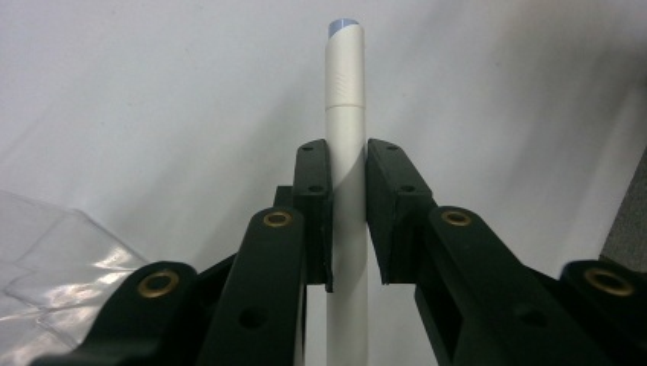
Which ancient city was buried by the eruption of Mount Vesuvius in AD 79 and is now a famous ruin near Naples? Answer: Pompeii
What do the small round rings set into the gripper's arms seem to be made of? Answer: They seem to be made of brass or a similar gold-coloured metal.
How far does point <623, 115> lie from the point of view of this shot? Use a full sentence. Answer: Seen from the camera, point <623, 115> lies at a depth of 0.185 meters.
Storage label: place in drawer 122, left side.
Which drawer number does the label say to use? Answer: Drawer 122
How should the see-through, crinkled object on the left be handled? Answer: Gently, without squeezing it
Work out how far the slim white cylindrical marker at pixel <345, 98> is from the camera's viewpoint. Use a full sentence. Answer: Measured from the camera, the slim white cylindrical marker at pixel <345, 98> is 0.096 meters away.
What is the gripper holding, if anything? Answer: It is holding a slim white pen or marker with a bluish end.
